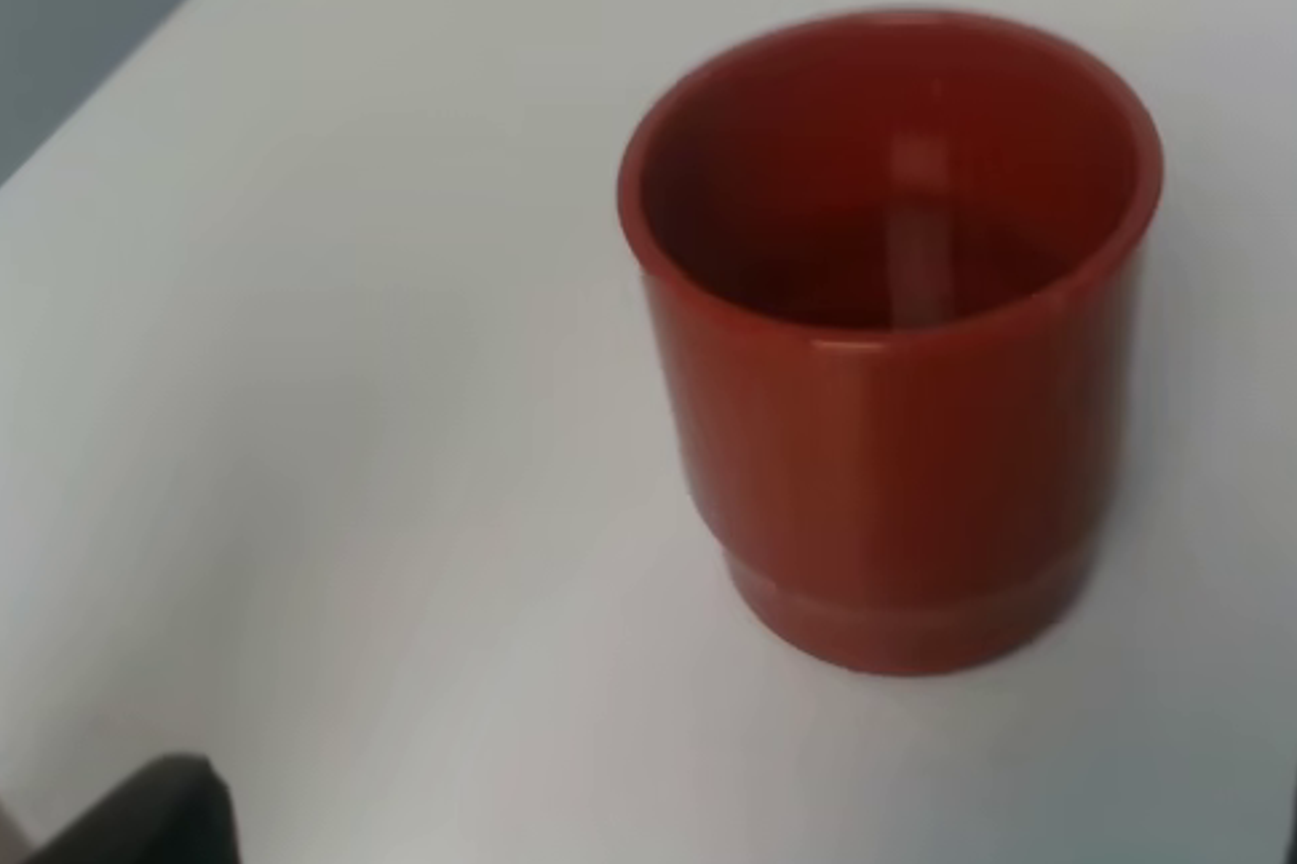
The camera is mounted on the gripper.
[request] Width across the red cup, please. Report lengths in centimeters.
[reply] The red cup has a width of 7.5 cm.
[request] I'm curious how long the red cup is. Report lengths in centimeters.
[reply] From one end to the other, the red cup is roughly 11.2 cm.
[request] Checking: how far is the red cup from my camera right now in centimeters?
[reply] The estimated depth of the red cup from the camera is 30.2 cm.
